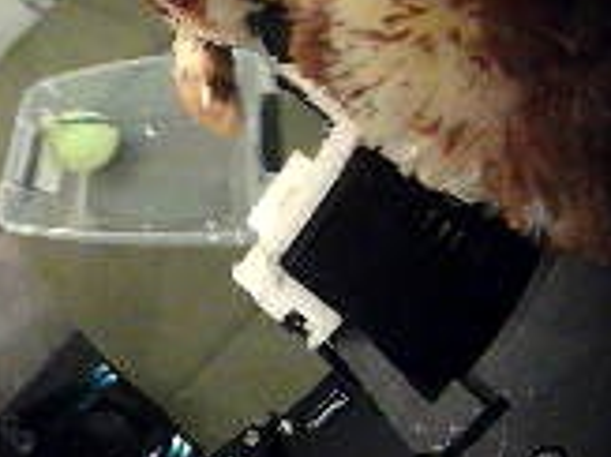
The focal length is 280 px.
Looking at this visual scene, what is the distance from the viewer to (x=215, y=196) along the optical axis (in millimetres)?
524

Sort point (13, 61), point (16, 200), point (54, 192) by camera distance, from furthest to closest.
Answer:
point (13, 61), point (54, 192), point (16, 200)

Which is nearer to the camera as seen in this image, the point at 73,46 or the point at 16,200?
the point at 16,200

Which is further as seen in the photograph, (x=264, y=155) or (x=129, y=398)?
(x=129, y=398)

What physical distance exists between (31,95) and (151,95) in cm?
24.4

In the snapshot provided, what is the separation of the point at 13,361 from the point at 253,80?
1.442 meters

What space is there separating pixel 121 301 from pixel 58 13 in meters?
0.980

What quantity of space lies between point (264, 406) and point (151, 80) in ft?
2.115

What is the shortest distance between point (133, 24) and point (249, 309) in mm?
805

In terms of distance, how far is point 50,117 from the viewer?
36.3cm

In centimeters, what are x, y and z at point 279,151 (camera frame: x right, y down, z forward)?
(-3.1, -10.0, 36.7)

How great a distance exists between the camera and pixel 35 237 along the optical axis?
440 millimetres

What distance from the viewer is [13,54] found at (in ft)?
1.530

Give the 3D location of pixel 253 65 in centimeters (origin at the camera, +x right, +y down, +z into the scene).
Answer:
(-6.7, -25.3, 39.7)

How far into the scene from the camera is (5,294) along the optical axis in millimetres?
750

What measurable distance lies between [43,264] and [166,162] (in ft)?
1.226

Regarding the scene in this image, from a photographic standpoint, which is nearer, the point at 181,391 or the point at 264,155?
the point at 264,155

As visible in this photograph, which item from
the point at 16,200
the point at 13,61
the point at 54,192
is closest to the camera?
the point at 16,200

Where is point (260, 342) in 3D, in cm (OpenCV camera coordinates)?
(-7.3, 21.5, 51.8)

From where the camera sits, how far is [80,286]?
45.5 cm

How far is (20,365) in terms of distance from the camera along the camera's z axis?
72.5cm

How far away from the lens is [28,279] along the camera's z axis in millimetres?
791

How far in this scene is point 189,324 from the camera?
19.46 inches
